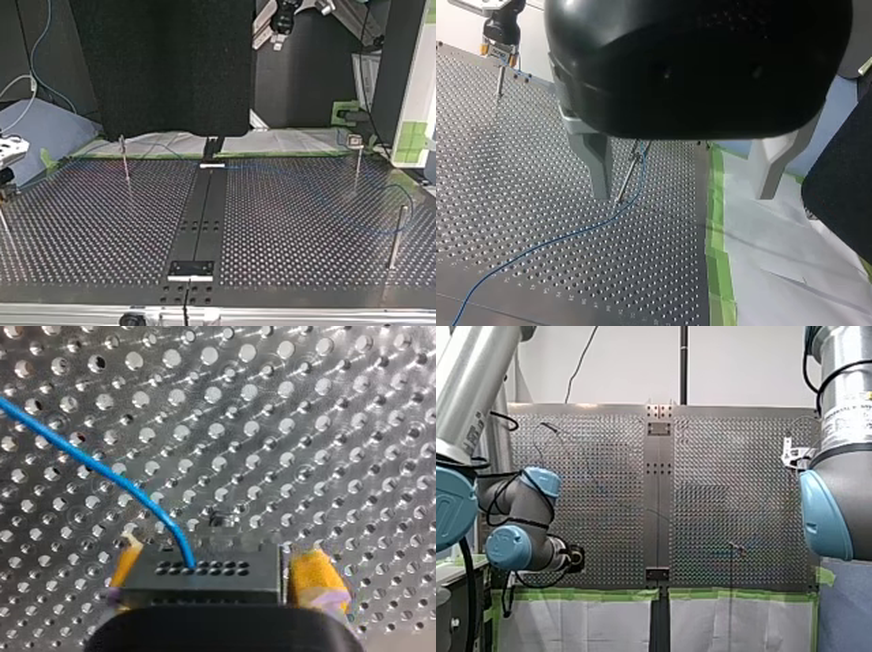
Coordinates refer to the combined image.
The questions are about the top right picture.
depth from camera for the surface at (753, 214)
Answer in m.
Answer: Roughly 1.011 meters.
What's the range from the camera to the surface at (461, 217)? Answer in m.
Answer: Somewhere near 0.680 meters.
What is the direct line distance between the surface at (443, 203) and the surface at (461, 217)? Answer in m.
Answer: I get 0.044 meters.
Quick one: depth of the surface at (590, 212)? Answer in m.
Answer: It's about 0.797 meters away.
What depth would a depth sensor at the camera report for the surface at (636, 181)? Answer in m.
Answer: Depth: 0.931 meters.
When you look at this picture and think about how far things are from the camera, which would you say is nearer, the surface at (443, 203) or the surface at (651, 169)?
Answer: The surface at (443, 203) is closer to the camera.
